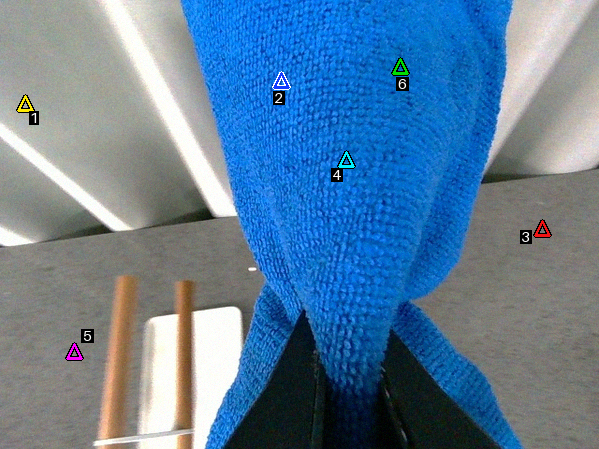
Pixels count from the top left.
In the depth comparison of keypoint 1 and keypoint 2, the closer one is keypoint 2.
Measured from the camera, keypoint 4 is 7.5 centimetres away.
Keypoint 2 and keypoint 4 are 2.7 centimetres apart.
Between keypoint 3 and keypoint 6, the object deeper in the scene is keypoint 3.
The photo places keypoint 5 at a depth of 42.1 centimetres.
